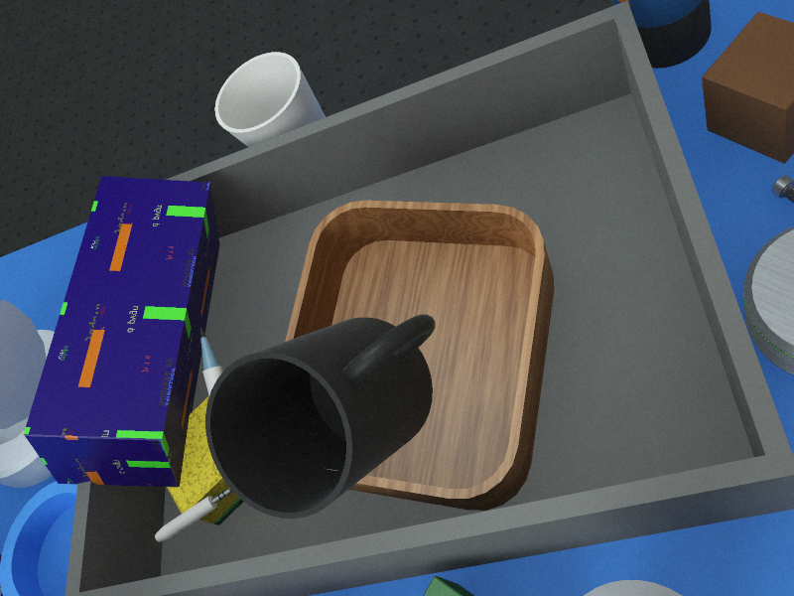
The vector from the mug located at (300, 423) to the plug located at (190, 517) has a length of 10 cm.
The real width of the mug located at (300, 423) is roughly 8 cm.
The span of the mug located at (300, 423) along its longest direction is 13 cm.
